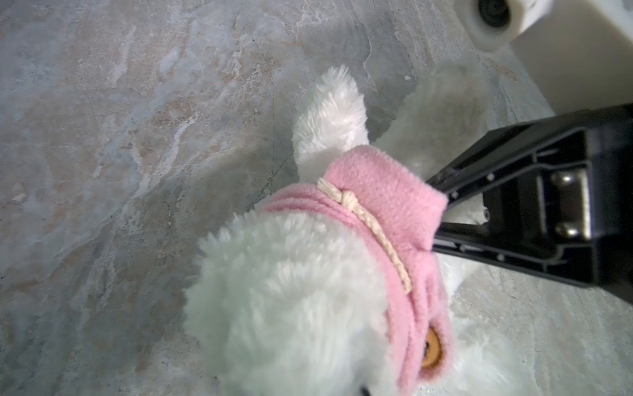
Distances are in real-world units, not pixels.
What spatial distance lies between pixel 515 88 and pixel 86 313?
546 millimetres

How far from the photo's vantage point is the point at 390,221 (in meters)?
0.09

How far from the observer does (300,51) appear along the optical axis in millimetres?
272

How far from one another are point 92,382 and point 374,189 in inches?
8.79

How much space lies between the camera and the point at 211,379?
0.540 ft

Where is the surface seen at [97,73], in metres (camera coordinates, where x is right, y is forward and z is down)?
(-0.210, 0.217, -0.120)

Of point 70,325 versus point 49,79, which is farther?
point 49,79

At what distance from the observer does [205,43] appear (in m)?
0.25

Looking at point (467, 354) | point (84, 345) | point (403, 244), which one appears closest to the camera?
point (403, 244)

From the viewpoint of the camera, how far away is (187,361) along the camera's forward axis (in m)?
0.17

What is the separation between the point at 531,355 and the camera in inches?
8.43

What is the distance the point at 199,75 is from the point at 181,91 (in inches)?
1.07

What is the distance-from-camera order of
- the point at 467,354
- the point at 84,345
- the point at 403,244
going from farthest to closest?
the point at 467,354 > the point at 84,345 > the point at 403,244

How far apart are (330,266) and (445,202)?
0.206 ft

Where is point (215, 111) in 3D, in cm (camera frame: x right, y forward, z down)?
(-9.9, 22.9, -8.9)

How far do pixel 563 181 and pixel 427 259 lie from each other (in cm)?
6.0

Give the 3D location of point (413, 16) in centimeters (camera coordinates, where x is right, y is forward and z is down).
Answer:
(15.2, 33.1, -26.2)

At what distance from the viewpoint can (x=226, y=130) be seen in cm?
22.4

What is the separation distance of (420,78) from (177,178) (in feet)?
1.03

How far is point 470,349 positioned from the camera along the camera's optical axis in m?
0.20

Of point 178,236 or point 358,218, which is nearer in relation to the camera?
point 358,218

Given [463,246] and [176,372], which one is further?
[176,372]

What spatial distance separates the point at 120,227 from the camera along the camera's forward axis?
0.18m
